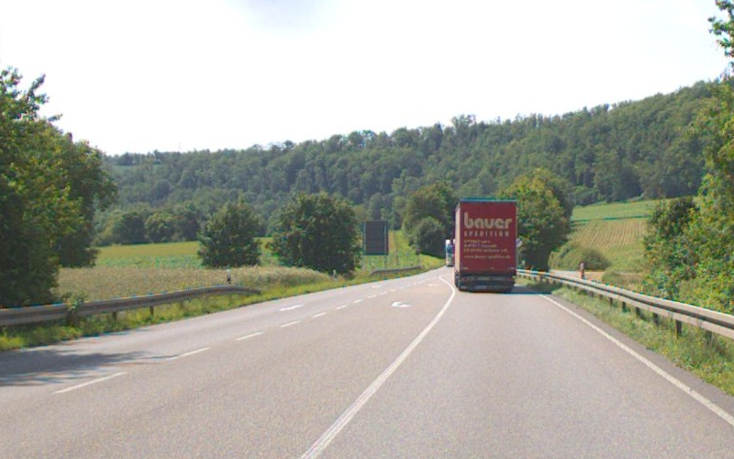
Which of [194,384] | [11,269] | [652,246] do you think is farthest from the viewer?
[652,246]

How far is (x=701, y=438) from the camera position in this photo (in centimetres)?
1264

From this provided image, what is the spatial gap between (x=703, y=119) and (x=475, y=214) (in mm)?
21266

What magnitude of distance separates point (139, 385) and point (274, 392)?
2179 mm

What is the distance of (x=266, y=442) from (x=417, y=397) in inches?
172

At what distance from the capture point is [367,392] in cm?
1722

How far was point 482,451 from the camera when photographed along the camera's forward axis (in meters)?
12.0

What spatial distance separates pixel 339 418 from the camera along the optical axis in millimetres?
14539

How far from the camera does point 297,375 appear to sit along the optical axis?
1956 cm

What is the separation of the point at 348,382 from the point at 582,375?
318cm

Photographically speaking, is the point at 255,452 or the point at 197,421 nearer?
the point at 255,452

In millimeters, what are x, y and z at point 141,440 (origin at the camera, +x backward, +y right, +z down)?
(-12847, -1890, 1699)

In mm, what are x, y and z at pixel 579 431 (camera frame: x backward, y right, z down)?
(-13346, 1926, 1745)

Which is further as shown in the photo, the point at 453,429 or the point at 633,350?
the point at 633,350

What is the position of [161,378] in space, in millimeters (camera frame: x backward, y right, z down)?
(-19709, -2656, 1852)

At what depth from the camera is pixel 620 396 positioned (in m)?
16.7

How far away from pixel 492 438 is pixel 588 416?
82.7 inches

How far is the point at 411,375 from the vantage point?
19.6 meters

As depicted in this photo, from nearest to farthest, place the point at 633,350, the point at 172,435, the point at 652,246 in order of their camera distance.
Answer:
the point at 172,435 < the point at 633,350 < the point at 652,246

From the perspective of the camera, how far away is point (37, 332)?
3316 centimetres

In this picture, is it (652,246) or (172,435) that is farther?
(652,246)

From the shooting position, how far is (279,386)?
704 inches

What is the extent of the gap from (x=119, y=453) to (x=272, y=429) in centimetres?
194
